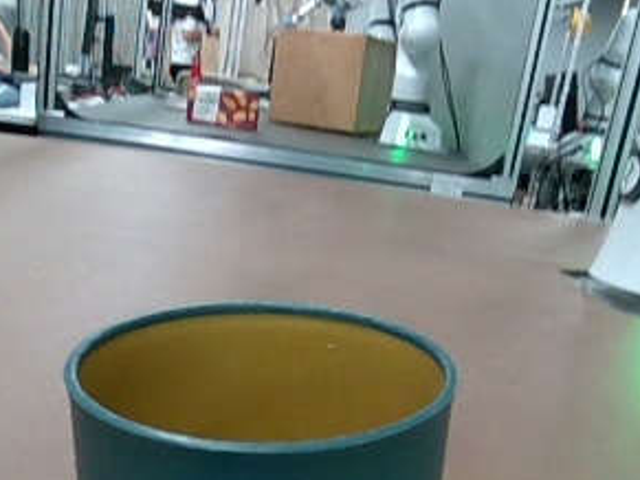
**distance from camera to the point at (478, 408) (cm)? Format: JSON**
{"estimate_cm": 49.4}

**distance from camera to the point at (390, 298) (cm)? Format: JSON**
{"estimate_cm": 73.4}

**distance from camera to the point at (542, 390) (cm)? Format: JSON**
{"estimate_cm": 54.6}

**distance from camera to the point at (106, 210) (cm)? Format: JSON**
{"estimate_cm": 95.6}

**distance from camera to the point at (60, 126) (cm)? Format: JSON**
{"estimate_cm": 203.8}

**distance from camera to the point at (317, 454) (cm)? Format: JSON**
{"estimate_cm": 12.9}

